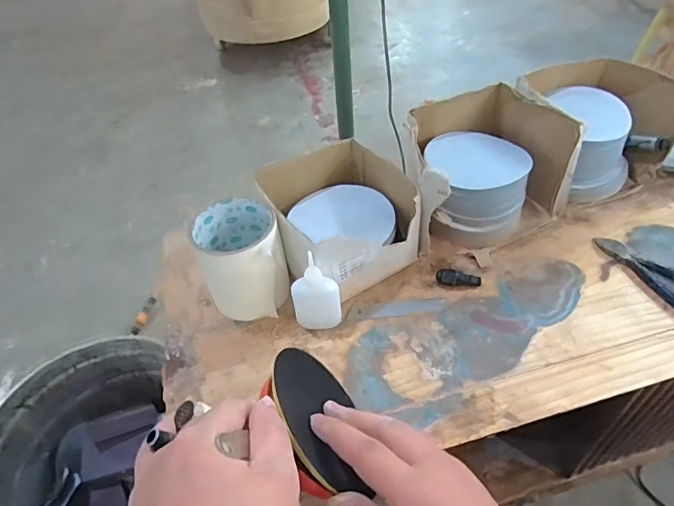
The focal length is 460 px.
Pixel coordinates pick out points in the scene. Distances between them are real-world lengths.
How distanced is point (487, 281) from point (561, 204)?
14.5 centimetres

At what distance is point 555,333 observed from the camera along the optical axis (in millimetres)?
457

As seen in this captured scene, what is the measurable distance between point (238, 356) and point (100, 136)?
158.1 centimetres

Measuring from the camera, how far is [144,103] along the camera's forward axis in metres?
1.948

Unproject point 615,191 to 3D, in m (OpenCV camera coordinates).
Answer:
(0.349, -0.077, 0.582)

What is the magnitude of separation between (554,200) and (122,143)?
1572 millimetres

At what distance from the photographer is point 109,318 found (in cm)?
113.2

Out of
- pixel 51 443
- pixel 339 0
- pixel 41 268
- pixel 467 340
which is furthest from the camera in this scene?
pixel 41 268

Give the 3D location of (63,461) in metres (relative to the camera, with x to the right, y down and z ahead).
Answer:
(-0.416, 0.317, 0.706)

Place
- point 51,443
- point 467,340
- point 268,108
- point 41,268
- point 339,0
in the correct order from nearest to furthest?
point 467,340, point 51,443, point 339,0, point 41,268, point 268,108

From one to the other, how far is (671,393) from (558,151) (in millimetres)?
301

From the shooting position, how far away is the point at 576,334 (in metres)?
0.458

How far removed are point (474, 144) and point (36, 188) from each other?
1.485 meters

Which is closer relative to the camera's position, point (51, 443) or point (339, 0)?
point (51, 443)

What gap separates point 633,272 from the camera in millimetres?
507

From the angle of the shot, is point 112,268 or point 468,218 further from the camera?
point 112,268

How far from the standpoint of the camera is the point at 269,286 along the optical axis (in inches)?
18.12

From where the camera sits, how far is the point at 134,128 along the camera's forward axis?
1750mm

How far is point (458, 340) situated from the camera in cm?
45.7

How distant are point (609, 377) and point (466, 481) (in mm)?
228

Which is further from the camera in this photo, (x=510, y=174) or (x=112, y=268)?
(x=112, y=268)

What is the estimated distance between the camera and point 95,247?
133.0cm

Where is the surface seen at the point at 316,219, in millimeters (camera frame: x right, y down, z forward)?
(-23, -36, 503)
